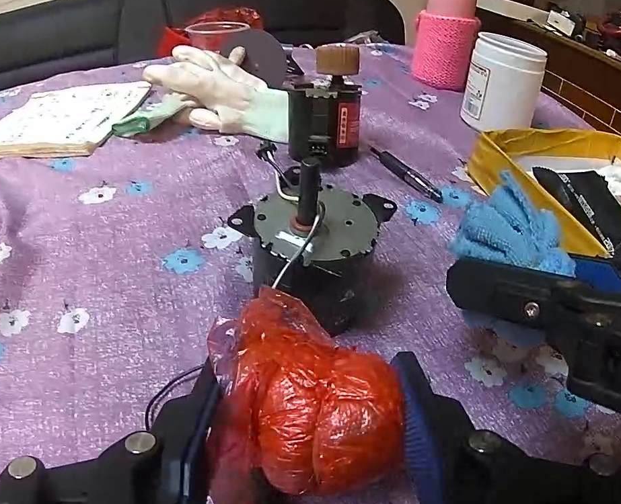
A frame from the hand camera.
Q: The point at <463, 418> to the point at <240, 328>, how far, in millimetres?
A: Roughly 66 mm.
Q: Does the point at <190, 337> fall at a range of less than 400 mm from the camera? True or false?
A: True.
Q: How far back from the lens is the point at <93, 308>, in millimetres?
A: Roughly 199 mm.
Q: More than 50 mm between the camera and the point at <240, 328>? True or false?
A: True.
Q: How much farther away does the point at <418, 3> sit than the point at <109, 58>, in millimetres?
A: Roughly 477 mm.
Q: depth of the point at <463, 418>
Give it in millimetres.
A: Roughly 85 mm.
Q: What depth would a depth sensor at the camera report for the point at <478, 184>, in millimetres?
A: Roughly 331 mm.
